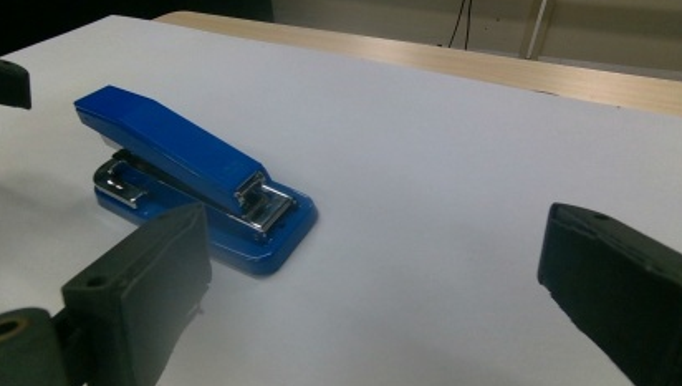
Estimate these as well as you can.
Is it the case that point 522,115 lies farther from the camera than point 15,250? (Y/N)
Y
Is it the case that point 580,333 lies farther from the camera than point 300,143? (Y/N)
N
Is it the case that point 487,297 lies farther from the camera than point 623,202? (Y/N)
N
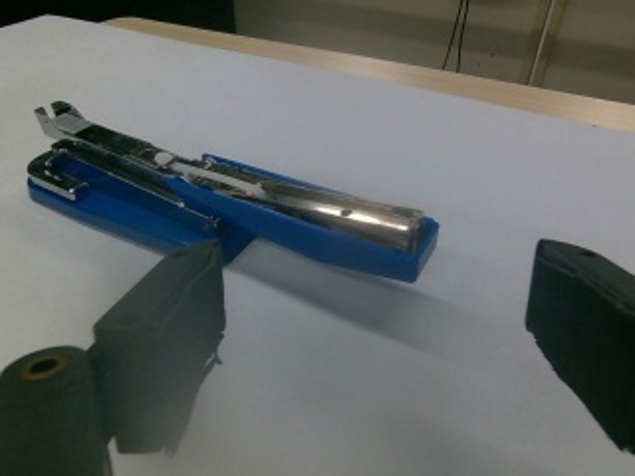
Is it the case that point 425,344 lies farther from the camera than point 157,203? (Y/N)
N
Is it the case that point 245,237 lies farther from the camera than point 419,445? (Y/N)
Y
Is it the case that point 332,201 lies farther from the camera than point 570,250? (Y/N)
Y
